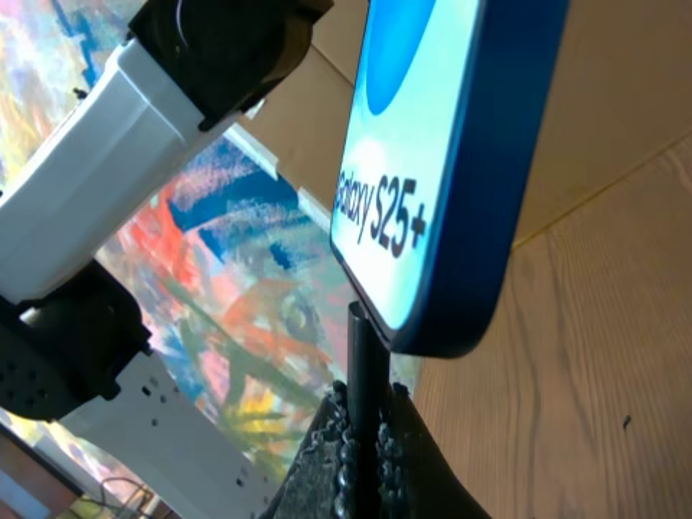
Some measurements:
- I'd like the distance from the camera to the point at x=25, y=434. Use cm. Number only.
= 150.6
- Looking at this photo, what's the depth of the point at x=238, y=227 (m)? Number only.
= 0.949
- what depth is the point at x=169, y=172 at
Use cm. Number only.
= 24.4
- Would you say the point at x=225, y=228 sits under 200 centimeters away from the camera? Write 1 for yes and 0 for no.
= 1
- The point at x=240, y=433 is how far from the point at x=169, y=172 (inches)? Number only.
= 45.7
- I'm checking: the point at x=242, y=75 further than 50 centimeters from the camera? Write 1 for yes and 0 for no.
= 0
